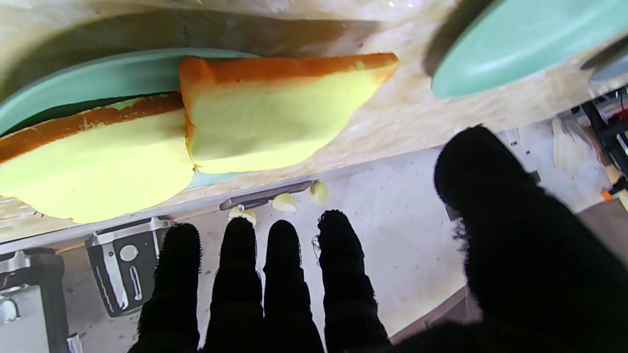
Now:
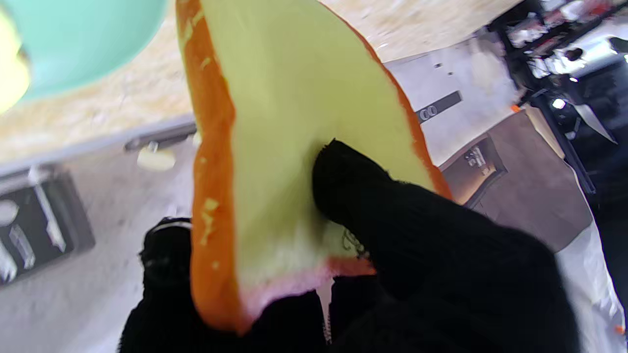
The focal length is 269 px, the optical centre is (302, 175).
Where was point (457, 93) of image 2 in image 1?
[536, 173]
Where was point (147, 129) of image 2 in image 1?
[240, 193]
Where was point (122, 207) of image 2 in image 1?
[210, 258]
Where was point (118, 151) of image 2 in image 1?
[215, 208]
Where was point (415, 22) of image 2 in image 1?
[492, 115]
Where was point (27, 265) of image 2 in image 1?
[137, 298]
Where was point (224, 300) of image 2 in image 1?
moved
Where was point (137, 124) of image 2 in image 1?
[234, 189]
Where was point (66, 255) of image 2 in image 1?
hidden
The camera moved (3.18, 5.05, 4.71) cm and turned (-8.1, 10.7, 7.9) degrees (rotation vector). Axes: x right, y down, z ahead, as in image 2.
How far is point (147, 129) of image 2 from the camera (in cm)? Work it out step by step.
Same point in image 1: (240, 193)
Lens distortion: small
With the camera's turn undone = (240, 193) rotated by (8.1, -10.7, -7.9) degrees = (185, 167)
Parallax in x = 185 - 147 = 38 px
Pixels from centre = 185 - 302 = -117 px
Depth = (focal length * move right - pixels from centre * move ahead) / parallax = (269 * 3.18 - (-117) * 4.71) / 38 = (855.42 - (-551.07)) / 38 = 1406.49 / 38 = 37.0 cm
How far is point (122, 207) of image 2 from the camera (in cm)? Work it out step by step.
Same point in image 1: (210, 258)
Lens distortion: small
With the camera's turn undone = (210, 258) rotated by (8.1, -10.7, -7.9) degrees = (165, 239)
Parallax in x = 165 - 122 = 43 px
Pixels from centre = 165 - 302 = -137 px
Depth = (focal length * move right - pixels from centre * move ahead) / parallax = (269 * 3.18 - (-137) * 4.71) / 43 = (855.42 - (-645.27)) / 43 = 1500.69 / 43 = 34.9 cm
